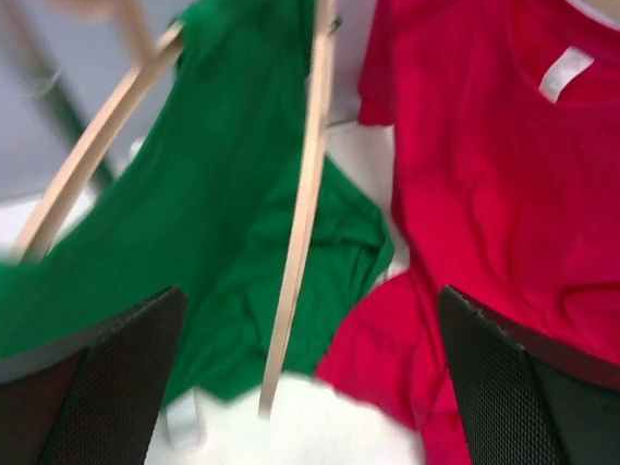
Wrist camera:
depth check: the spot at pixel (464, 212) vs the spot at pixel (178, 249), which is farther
the spot at pixel (464, 212)
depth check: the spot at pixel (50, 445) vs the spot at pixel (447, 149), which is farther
the spot at pixel (447, 149)
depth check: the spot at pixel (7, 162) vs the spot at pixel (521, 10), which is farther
the spot at pixel (7, 162)
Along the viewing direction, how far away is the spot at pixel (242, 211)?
46.5 cm
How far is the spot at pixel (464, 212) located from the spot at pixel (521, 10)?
20.3 cm
